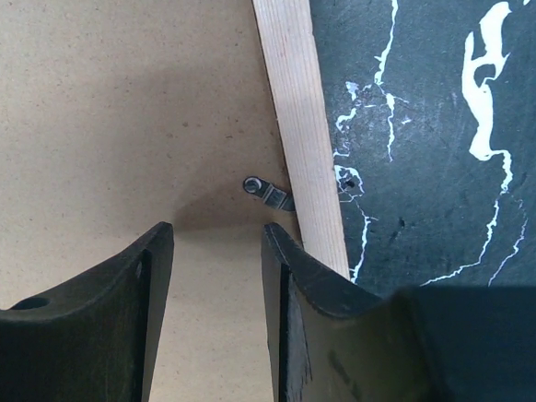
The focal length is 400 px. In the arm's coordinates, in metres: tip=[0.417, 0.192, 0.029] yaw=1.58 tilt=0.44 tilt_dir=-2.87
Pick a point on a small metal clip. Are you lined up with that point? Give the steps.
Small metal clip: pixel (279, 199)
Spot straight below the gripper: (216, 225)
Error right in the picture ≈ 0.023 m
Error up in the picture ≈ 0.013 m
Picture right, in the arm's axes = (cos(yaw), sin(yaw)) = (cos(1.58), sin(1.58)) = (-0.009, 1.000)
Picture up, in the arm's axes = (-sin(yaw), cos(yaw)) = (-1.000, -0.009)
Move = error right · picture right + error up · picture up = 0.023 · (-0.009, 1.000) + 0.013 · (-1.000, -0.009) = (-0.013, 0.023) m
Target = tip + move = (0.417, 0.192) + (-0.013, 0.023) = (0.404, 0.215) m
Distance to move = √((-0.013)² + 0.023²) = 0.026 m
Lined up (within 0.02 m)? 0.026 ≥ 0.02, so no
